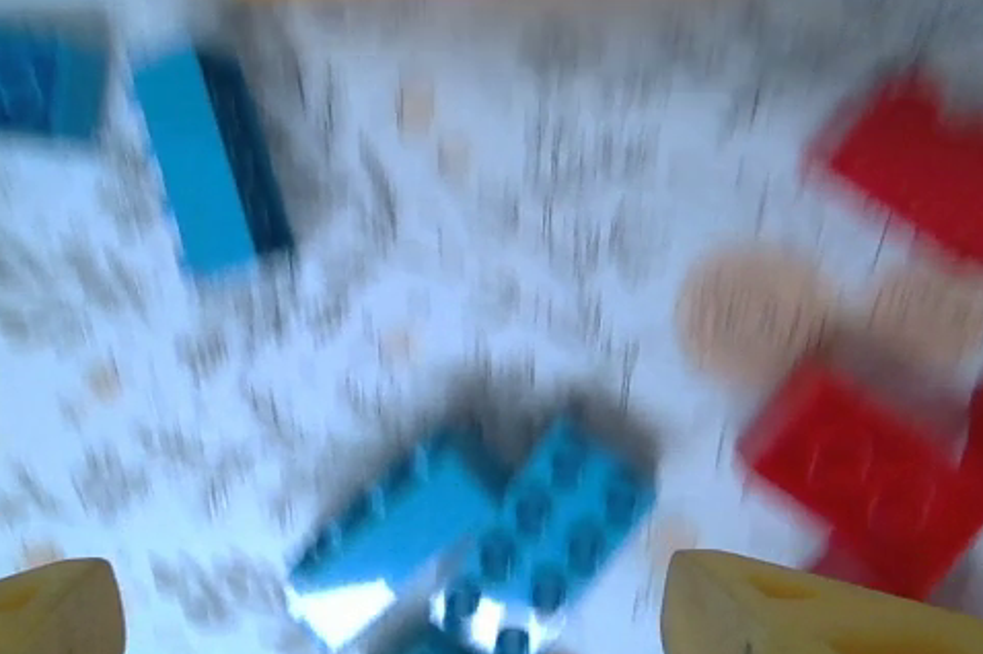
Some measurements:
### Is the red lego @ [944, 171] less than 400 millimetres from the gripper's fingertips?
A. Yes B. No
A

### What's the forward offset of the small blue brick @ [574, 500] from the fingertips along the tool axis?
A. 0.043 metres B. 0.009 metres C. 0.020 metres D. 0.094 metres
D

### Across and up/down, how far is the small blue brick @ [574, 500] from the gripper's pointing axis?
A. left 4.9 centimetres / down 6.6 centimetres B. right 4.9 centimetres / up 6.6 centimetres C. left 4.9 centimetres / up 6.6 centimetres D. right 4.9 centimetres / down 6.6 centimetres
D

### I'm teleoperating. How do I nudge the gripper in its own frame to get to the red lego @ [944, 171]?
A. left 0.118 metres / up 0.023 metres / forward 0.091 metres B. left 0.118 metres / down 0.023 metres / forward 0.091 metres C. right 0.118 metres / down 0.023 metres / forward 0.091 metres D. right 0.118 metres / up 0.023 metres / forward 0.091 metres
D

